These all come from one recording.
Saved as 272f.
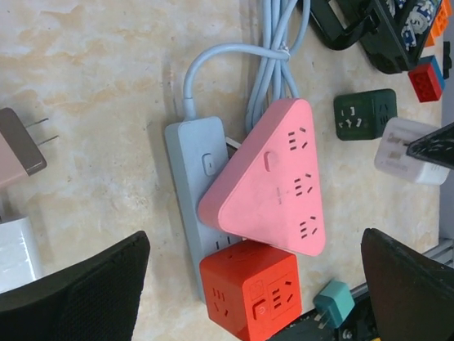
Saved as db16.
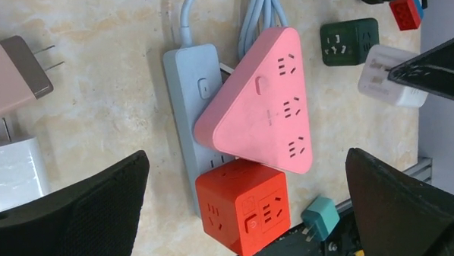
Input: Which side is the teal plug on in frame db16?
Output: right
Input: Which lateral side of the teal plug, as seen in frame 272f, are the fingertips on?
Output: left
